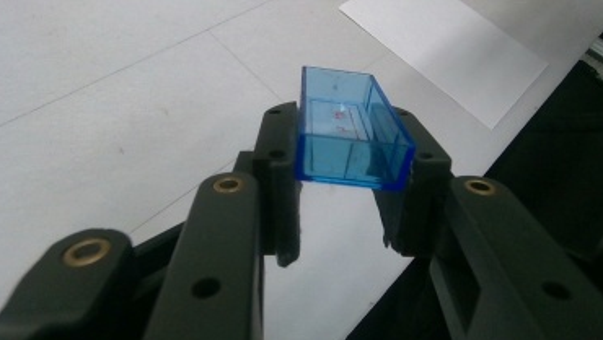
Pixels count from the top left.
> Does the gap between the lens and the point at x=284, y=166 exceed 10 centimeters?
No.
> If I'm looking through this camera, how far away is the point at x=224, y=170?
19.8 centimeters.
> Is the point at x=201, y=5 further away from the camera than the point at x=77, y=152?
Yes.
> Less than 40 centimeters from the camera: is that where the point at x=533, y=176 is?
Yes.
